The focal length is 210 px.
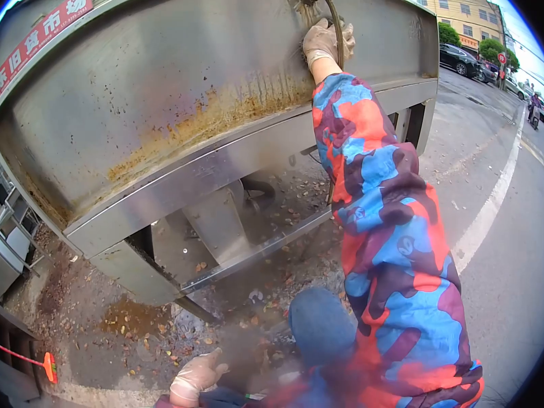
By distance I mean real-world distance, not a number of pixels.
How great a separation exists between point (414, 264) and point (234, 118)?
36.2cm

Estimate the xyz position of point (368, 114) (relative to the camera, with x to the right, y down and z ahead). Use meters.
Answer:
(0.114, -0.104, 0.209)

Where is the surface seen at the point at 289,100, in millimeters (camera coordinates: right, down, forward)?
(38, -214, 393)

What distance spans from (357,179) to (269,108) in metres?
0.261

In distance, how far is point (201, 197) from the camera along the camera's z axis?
0.385 metres

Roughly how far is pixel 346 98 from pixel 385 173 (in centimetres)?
12.5

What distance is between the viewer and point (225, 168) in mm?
371

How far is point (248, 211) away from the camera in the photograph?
24.07 inches

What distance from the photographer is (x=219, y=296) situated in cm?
95.7

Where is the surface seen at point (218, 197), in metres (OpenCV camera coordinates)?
(-0.107, -0.013, 0.410)

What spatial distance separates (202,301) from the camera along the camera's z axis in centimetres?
94.3

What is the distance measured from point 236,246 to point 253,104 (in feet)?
1.276

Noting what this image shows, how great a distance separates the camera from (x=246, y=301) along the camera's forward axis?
92.0cm

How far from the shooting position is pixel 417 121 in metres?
0.664

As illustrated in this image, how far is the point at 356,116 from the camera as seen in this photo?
0.703 feet

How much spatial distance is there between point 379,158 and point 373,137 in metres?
0.034

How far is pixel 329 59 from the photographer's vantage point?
0.954 feet

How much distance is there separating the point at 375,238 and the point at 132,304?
134.3 centimetres
